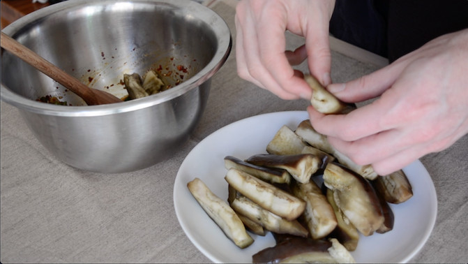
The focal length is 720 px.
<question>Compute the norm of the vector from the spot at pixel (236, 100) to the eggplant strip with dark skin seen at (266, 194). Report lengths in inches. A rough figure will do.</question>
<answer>11 inches.</answer>
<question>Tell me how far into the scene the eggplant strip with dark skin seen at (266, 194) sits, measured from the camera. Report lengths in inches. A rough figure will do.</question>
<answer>27 inches.</answer>
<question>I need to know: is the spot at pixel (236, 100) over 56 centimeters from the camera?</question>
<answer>Yes.</answer>
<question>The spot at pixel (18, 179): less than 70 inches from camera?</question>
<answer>Yes.</answer>
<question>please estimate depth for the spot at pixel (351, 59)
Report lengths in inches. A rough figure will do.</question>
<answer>39 inches.</answer>
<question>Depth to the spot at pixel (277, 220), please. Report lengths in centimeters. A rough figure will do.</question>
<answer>69 centimeters.</answer>
